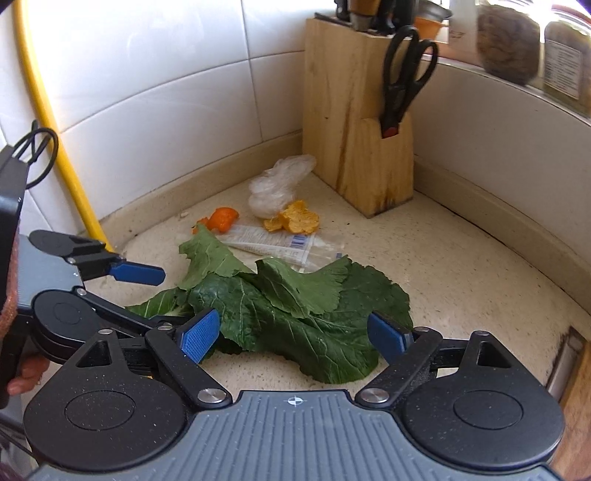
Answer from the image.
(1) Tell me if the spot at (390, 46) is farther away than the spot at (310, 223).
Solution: nope
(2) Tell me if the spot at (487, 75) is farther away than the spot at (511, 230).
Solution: nope
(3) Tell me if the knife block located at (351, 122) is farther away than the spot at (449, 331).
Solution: yep
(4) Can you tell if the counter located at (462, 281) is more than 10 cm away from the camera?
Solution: yep
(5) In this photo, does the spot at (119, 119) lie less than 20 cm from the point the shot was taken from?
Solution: nope
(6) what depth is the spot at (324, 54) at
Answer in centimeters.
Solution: roughly 23.1 cm
